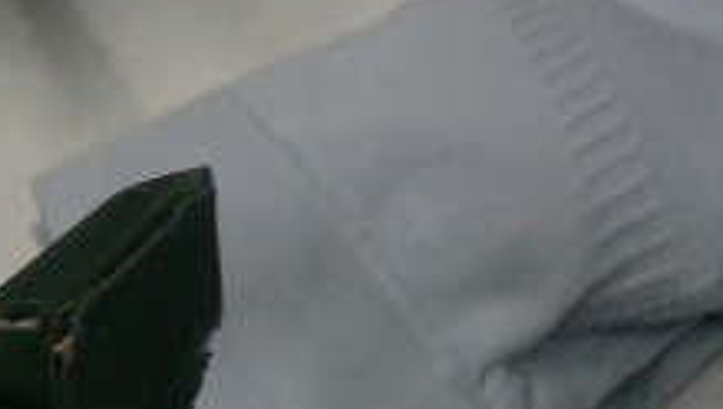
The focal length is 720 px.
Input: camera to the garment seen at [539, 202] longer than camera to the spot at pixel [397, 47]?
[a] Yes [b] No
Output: b
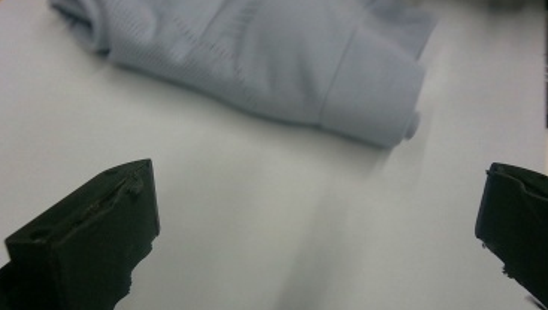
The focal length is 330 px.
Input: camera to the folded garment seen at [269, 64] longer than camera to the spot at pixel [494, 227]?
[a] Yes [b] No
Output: a
